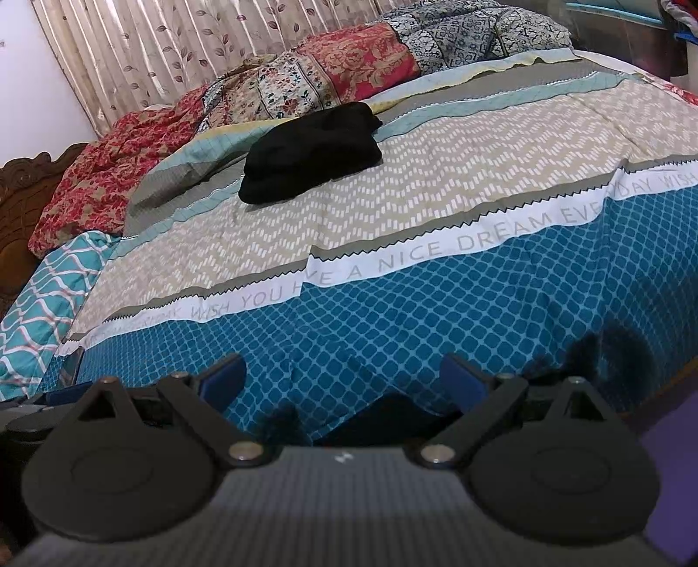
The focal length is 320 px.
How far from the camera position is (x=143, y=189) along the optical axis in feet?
2.648

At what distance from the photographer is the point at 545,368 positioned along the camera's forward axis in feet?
0.582

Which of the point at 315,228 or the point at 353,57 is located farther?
the point at 353,57

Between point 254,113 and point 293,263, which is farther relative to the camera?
point 254,113

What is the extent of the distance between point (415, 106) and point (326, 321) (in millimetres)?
498

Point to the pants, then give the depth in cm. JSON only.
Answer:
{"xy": [312, 152], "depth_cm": 45.2}

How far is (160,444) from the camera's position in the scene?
5.2 centimetres

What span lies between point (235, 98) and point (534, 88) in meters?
0.806

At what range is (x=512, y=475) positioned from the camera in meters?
0.045

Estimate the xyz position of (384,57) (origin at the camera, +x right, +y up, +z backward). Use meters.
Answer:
(0.102, 0.546, -0.664)

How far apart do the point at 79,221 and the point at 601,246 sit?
3.854 ft

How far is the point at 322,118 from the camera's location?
0.502m

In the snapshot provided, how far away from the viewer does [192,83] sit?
1150 millimetres

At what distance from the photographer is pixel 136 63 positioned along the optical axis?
1.016 meters

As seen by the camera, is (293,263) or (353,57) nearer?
(293,263)

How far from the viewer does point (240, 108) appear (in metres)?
0.745

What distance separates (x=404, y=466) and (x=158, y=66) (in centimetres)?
165.1

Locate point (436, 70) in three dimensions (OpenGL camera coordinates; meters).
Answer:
(0.242, 0.537, -0.689)
